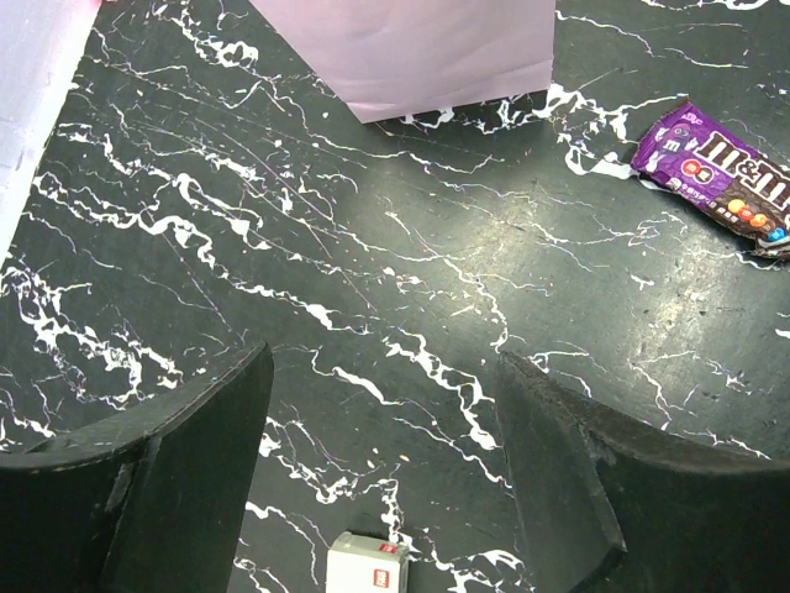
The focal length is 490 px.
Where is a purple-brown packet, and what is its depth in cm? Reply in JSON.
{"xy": [722, 173], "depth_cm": 30.5}
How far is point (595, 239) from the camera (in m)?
0.347
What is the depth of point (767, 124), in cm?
32.1
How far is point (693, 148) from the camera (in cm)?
31.5
